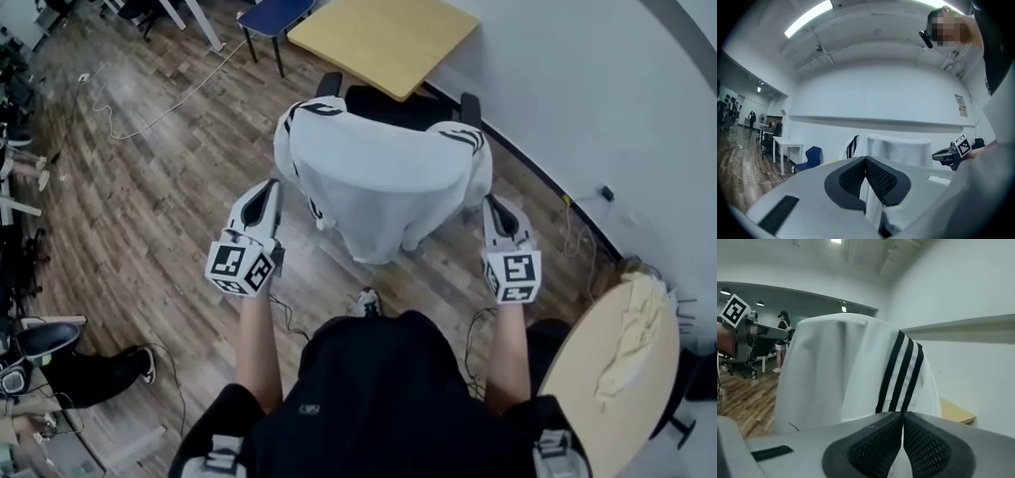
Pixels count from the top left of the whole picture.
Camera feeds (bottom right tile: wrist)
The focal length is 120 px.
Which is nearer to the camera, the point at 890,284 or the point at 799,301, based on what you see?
the point at 890,284

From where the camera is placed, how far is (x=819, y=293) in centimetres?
310.3

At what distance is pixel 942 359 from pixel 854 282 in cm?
316.1

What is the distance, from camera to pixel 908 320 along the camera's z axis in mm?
1755

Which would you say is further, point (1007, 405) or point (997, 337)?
point (997, 337)

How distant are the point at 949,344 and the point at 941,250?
3.988 ft

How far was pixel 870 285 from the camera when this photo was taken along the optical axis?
127.56 inches

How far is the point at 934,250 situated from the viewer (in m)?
1.18

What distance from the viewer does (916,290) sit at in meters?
1.60

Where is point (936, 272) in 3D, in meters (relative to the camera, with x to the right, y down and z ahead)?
(0.779, -1.048, 1.115)

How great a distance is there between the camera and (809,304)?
5960 millimetres

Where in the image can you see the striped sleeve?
(900, 372)

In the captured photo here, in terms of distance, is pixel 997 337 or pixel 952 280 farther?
pixel 952 280

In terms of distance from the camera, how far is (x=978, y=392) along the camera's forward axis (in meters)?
0.67

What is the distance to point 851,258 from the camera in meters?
2.80

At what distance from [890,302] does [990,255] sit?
2573 millimetres

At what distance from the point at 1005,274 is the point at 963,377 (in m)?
0.87

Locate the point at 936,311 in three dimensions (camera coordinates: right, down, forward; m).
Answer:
(0.711, -0.500, 1.103)
